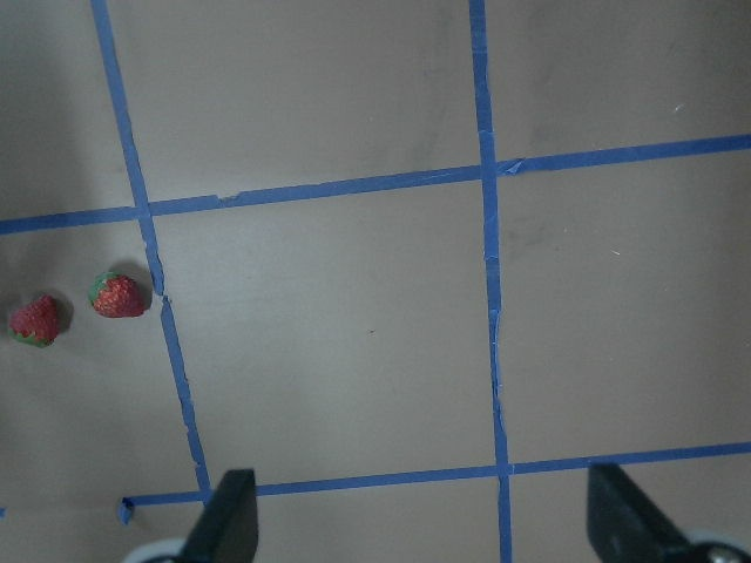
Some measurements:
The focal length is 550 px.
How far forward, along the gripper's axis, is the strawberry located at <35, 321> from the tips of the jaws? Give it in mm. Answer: 219 mm
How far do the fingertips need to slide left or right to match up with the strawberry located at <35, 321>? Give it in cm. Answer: 25.3 cm to the left
